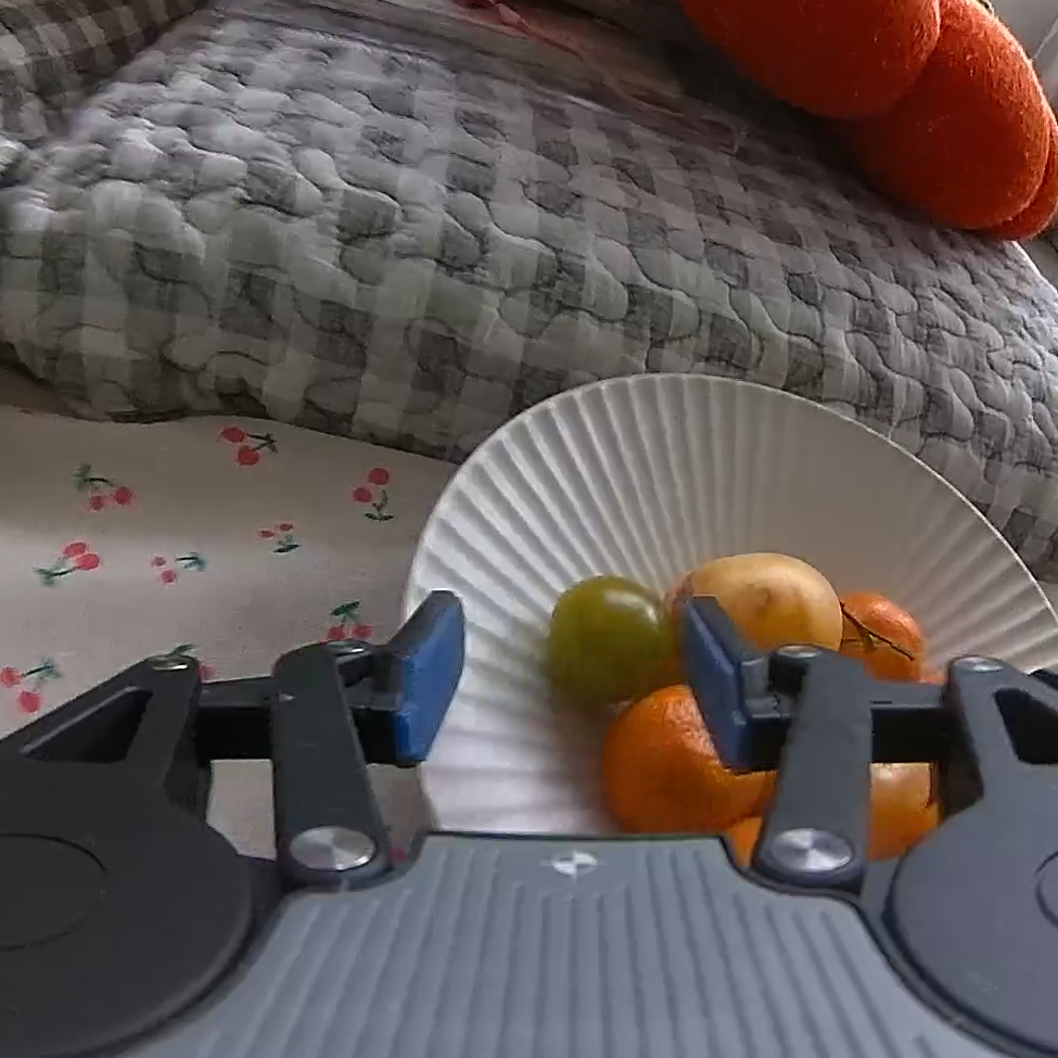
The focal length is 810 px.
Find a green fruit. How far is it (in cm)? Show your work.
Location: (609, 638)
Edges: (588, 578), (624, 702)
Apparent size = sqrt((624 - 588)**2 + (702 - 578)**2) = 129 px
Real size ~ 3.0 cm
Depth = focal length * real size / apparent size = 810 * 3.0 / 129 = 18.8 cm
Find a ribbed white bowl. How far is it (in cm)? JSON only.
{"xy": [706, 446], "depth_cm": 24.8}
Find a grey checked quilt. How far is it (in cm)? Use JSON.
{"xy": [489, 229], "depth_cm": 24.2}
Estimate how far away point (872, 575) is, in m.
0.247
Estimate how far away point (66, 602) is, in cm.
17.7
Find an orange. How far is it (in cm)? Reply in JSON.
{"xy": [668, 761], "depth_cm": 16.1}
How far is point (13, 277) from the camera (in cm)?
19.4
